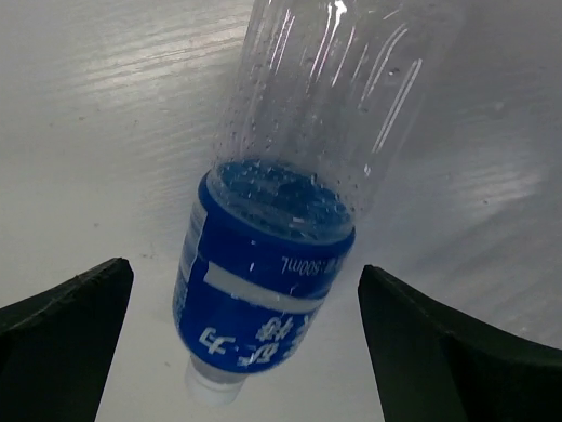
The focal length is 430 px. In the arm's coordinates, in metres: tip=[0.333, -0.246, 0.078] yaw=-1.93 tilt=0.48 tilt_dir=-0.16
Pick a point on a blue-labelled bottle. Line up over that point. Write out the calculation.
Blue-labelled bottle: pixel (348, 37)
Spot straight below the gripper: (243, 270)
Error right in the image ≈ 0.035 m
Error up in the image ≈ 0.075 m
Image right, in the arm's axes = (cos(yaw), sin(yaw)) = (cos(-1.93), sin(-1.93)) = (-0.352, -0.936)
Image up, in the arm's axes = (-sin(yaw), cos(yaw)) = (0.936, -0.352)
Move = error right · image right + error up · image up = 0.035 · (-0.352, -0.936) + 0.075 · (0.936, -0.352) = (0.058, -0.059) m
Goal = tip + move = (0.333, -0.246) + (0.058, -0.059) = (0.391, -0.305) m
Distance to move = √(0.058² + (-0.059)²) = 0.083 m
Already lined up (within 0.02 m)? 0.083 ≥ 0.02, so no
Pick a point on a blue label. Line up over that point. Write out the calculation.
Blue label: pixel (252, 289)
Spot straight below the gripper: (243, 270)
Error right in the image ≈ 0.004 m
Error up in the image ≈ -0.005 m
Image right, in the arm's axes = (cos(yaw), sin(yaw)) = (cos(-1.93), sin(-1.93)) = (-0.352, -0.936)
Image up, in the arm's axes = (-sin(yaw), cos(yaw)) = (0.936, -0.352)
Move = error right · image right + error up · image up = 0.004 · (-0.352, -0.936) + (-0.005) · (0.936, -0.352) = (-0.006, -0.002) m
Goal = tip + move = (0.333, -0.246) + (-0.006, -0.002) = (0.327, -0.248) m
Distance to move = √((-0.006)² + (-0.002)²) = 0.006 m
Already lined up (within 0.02 m)? 0.006 < 0.02, so yes
